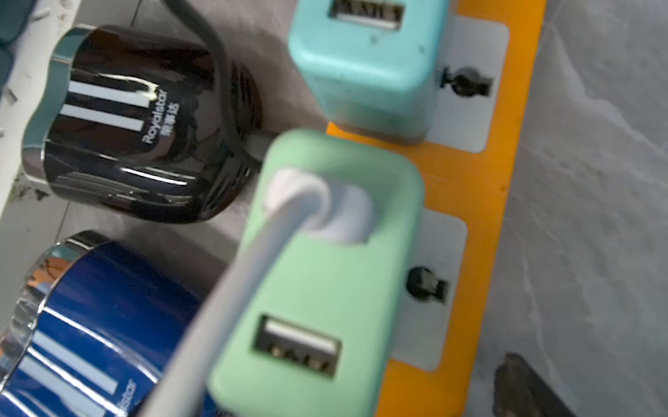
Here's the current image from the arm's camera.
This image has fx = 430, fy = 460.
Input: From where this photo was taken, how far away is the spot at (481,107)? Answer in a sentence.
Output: From the viewpoint of this photo, the spot at (481,107) is 10.4 cm away.
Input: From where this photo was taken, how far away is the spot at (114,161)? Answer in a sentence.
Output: From the viewpoint of this photo, the spot at (114,161) is 12.7 cm away.
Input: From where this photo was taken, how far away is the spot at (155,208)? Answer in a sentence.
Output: From the viewpoint of this photo, the spot at (155,208) is 13.2 cm away.
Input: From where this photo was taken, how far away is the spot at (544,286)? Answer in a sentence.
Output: From the viewpoint of this photo, the spot at (544,286) is 12.9 cm away.
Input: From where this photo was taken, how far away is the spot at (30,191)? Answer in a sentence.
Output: From the viewpoint of this photo, the spot at (30,191) is 15.1 cm away.
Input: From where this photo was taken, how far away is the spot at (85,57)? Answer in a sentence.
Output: From the viewpoint of this photo, the spot at (85,57) is 13.1 cm away.
